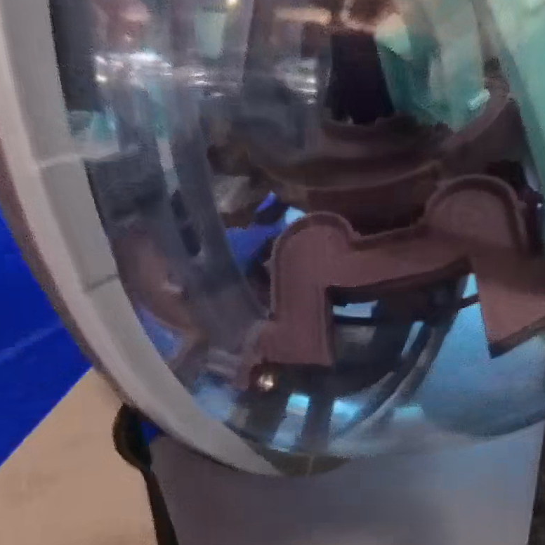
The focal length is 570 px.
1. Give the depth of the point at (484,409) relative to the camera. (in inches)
Roughly 3.7 inches.
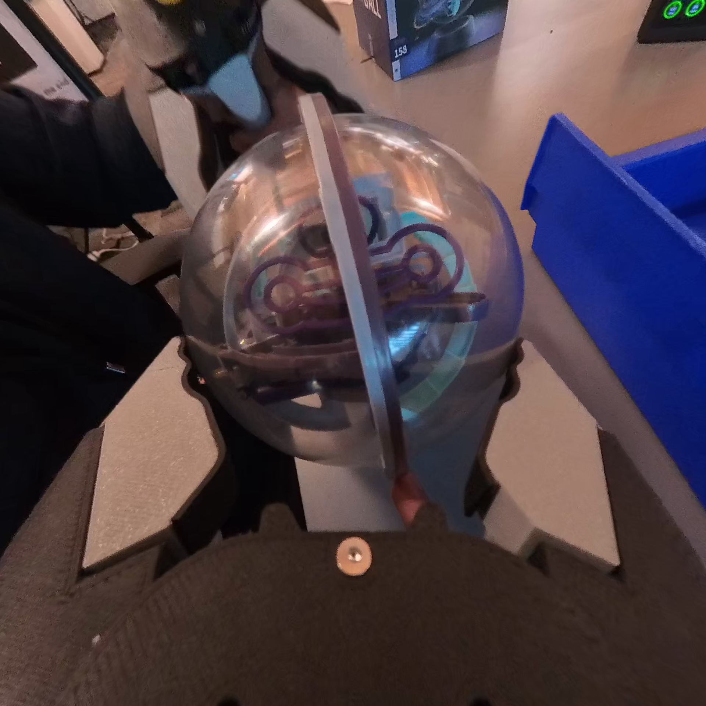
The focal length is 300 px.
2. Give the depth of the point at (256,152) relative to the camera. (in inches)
Roughly 4.3 inches.
